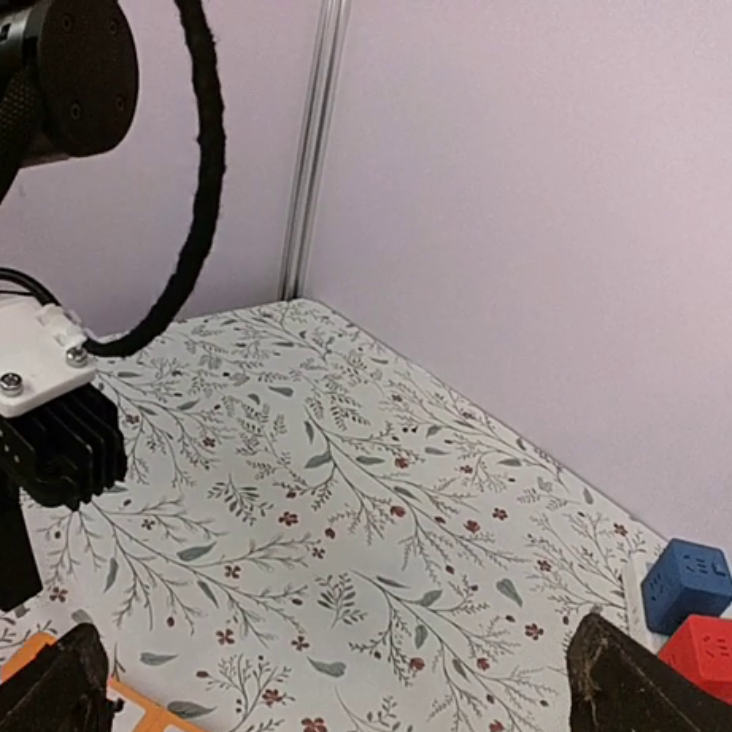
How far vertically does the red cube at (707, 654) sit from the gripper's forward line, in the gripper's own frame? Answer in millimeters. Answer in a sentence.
To bring the jaws onto the red cube at (707, 654) vertically in the wrist view, the gripper should travel 205 millimetres down.
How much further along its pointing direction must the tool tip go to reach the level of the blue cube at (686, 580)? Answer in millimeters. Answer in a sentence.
The approach depth from the fingertips to the blue cube at (686, 580) is about 178 millimetres.
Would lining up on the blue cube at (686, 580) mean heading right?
Yes
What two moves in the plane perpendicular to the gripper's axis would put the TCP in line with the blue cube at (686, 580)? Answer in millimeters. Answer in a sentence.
In gripper coordinates, pointing the fingers straight at the blue cube at (686, 580) calls for a shift of 277 millimetres right and 198 millimetres down.
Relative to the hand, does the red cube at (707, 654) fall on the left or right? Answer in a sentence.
Horizontally, the red cube at (707, 654) is offset from the gripper to the right.
